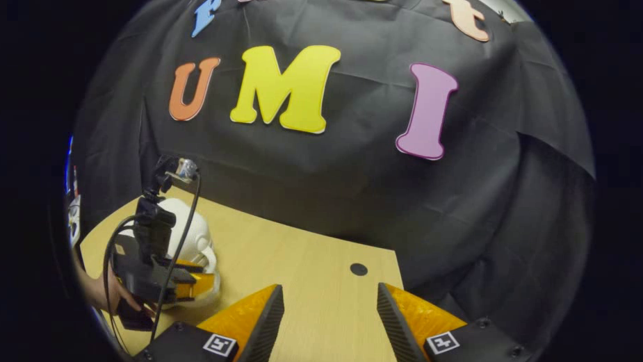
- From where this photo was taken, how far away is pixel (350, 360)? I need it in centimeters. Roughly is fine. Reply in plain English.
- In camera coordinates, pixel (350, 360) has a depth of 28 cm.
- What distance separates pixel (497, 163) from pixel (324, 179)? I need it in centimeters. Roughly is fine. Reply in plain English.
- The real-world distance between pixel (497, 163) and pixel (324, 179) is approximately 61 cm.
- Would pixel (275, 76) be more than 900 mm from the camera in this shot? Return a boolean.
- False
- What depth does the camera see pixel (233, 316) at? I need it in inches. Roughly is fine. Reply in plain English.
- From the lens, pixel (233, 316) is about 4 in away.
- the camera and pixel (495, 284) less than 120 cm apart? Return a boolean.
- True
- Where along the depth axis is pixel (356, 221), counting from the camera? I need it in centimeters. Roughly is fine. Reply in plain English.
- Pixel (356, 221) is at a depth of 71 cm.
